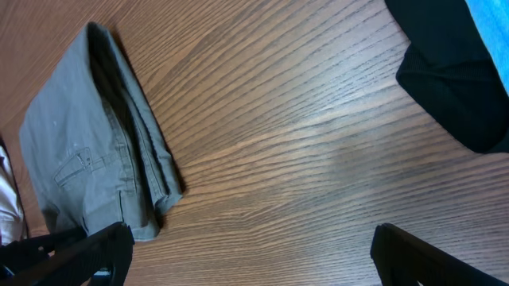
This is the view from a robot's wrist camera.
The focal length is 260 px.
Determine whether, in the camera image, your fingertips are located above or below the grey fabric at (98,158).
below
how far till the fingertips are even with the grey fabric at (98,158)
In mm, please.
224
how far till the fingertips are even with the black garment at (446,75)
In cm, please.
10.9
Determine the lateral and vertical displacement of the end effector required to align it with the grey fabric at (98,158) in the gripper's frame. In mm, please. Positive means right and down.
(-203, 88)
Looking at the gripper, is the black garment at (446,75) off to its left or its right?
right
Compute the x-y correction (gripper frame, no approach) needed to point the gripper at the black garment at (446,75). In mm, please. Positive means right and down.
(134, -39)
